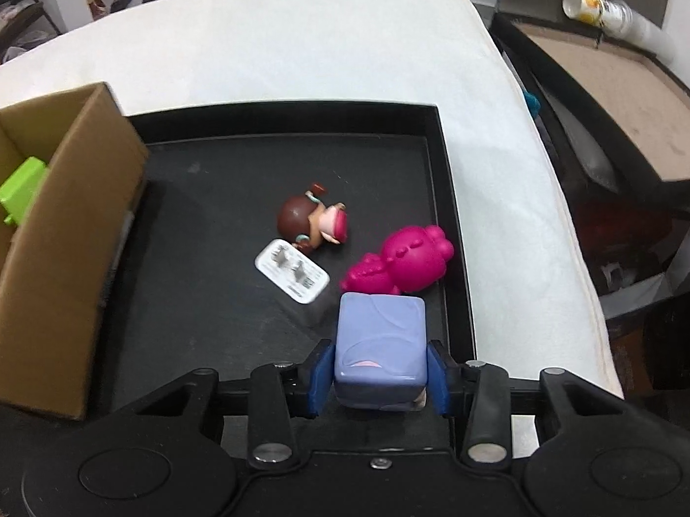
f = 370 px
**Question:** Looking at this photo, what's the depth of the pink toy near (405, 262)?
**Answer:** 19.4 cm

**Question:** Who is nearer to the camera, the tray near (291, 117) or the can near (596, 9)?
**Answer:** The tray

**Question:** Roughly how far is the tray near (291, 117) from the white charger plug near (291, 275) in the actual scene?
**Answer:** 14.4 cm

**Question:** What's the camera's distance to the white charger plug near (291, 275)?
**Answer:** 17.6 cm

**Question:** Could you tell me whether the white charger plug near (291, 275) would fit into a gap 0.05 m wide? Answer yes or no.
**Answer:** Yes

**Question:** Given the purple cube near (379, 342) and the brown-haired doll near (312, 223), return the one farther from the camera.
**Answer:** The brown-haired doll

